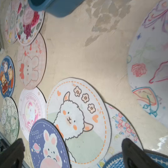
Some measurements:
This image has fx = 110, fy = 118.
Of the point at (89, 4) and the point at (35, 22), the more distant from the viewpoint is the point at (35, 22).
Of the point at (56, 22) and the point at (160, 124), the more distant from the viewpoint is the point at (56, 22).
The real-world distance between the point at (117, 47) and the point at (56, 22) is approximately 180 mm.
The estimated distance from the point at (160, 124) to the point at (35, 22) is 380 mm.
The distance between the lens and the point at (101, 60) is 205 mm.
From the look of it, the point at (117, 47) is 190 mm from the camera.
